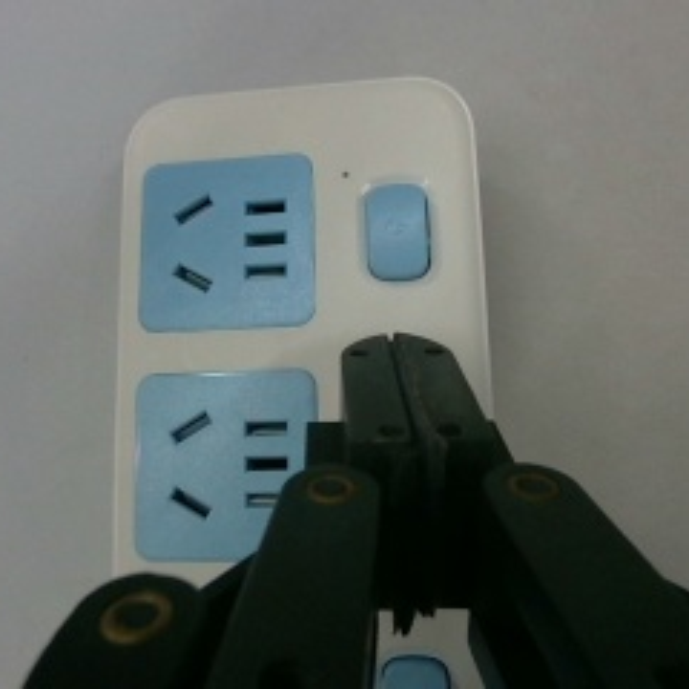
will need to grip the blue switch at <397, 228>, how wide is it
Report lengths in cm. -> About 1.2 centimetres
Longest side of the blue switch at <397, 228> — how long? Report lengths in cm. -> About 1.9 centimetres
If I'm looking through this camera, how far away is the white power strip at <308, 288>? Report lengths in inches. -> About 4.7 inches
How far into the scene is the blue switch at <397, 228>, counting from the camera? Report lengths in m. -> About 0.119 metres
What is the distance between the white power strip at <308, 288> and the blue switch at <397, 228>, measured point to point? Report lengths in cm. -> About 2.1 centimetres
